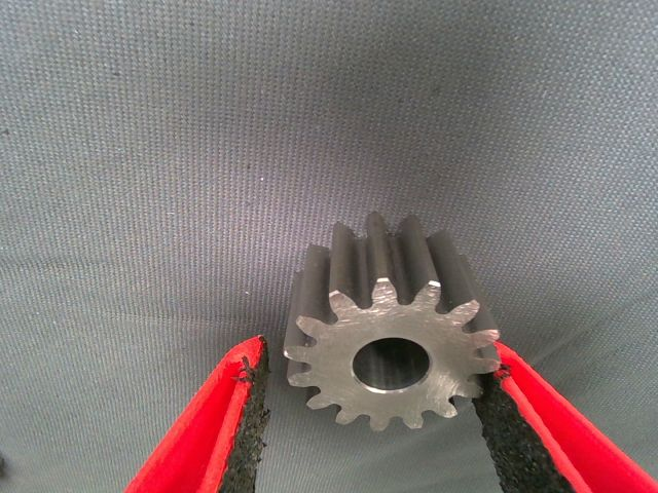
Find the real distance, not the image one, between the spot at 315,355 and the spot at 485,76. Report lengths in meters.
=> Somewhere around 0.059 meters.
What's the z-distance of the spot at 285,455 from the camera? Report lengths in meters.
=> It's about 0.132 meters away.
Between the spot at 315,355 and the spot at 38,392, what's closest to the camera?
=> The spot at 315,355 is nearer the lens.
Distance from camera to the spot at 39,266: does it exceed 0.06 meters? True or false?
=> True.
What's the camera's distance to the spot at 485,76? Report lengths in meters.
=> Looks like 0.070 meters.
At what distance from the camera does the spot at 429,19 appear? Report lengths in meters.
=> Looks like 0.065 meters.
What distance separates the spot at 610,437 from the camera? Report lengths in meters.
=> Roughly 0.126 meters from the viewpoint.
